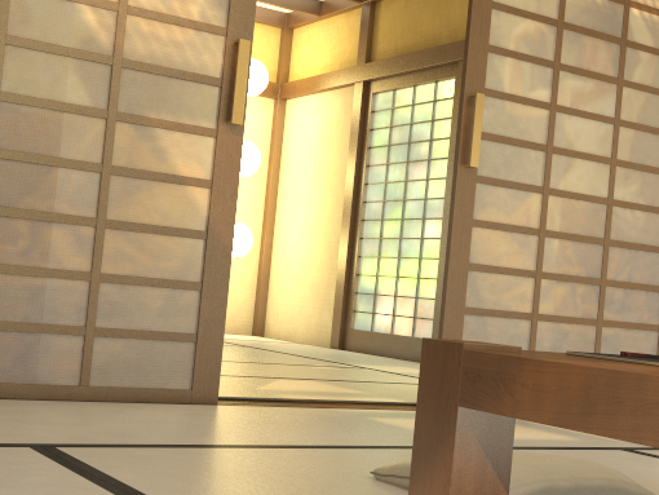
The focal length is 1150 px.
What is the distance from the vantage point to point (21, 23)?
3793 millimetres

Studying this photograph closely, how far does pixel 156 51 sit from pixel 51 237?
0.73 m

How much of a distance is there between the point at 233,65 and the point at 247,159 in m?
5.88

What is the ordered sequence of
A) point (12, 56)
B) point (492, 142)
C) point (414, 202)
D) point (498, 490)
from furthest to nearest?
1. point (414, 202)
2. point (492, 142)
3. point (12, 56)
4. point (498, 490)

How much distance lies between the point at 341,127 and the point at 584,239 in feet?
16.9

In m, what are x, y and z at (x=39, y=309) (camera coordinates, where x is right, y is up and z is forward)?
(-0.93, -0.20, 3.82)

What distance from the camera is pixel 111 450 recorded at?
2.79 meters

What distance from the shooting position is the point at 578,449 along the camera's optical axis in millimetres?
3565

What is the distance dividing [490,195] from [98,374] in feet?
5.72

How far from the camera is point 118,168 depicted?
3.94m

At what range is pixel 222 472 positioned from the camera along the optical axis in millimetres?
2575

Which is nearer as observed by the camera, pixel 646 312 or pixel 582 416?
pixel 582 416

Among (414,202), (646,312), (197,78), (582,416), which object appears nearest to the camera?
(582,416)

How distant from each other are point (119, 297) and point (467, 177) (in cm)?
150

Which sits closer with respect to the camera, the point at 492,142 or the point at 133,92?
the point at 133,92

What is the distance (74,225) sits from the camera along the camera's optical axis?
3.88 meters

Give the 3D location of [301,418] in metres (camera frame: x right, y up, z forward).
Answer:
(-0.09, -0.57, 3.85)

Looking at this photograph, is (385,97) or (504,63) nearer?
(504,63)

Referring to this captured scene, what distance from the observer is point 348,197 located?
9560 mm

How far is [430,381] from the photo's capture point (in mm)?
2037

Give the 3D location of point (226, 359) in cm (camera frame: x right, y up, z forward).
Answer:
(-59, -65, 670)

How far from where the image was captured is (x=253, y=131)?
1081cm

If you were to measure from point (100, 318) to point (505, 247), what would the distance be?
1717 mm
